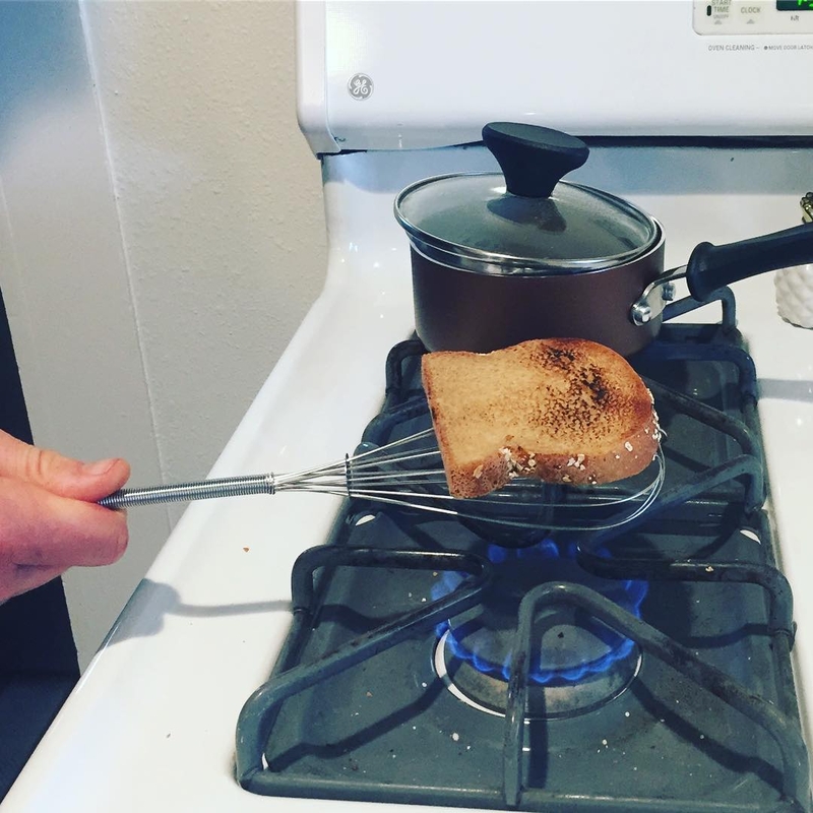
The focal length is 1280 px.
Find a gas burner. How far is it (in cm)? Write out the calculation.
Pixel: (559, 636)
Edge pixels: (439, 636), (626, 638)
Span in pixels = √((626 - 439)² + (638 - 636)²) = 187 px
Actual span ≈ 8.6 cm
Distance from the camera = focal length × actual span / span in pixels = 1280 × 8.6 / 187 = 58.9 cm
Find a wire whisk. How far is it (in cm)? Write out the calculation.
Pixel: (428, 489)
Edge pixels: (107, 497), (655, 497)
Span in pixels = 655 - 107 = 548 px
Actual span ≈ 27.5 cm
Distance from the camera = focal length × actual span / span in pixels = 1280 × 27.5 / 548 = 64.2 cm
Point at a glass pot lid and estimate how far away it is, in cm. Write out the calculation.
Pixel: (523, 211)
Edge pixels: (395, 203), (655, 222)
Span in pixels = √((655 - 395)² + (222 - 203)²) = 261 px
Actual span ≈ 14.7 cm
Distance from the camera = focal length × actual span / span in pixels = 1280 × 14.7 / 261 = 72.1 cm
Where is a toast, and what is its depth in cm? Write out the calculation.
Pixel: (538, 414)
Edge pixels: (430, 410), (655, 420)
Span in pixels = √((655 - 430)² + (420 - 410)²) = 225 px
Actual span ≈ 11.0 cm
Distance from the camera = focal length × actual span / span in pixels = 1280 × 11.0 / 225 = 62.6 cm
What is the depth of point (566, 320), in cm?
68.4
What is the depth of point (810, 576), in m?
0.598
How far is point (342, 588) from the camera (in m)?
0.627
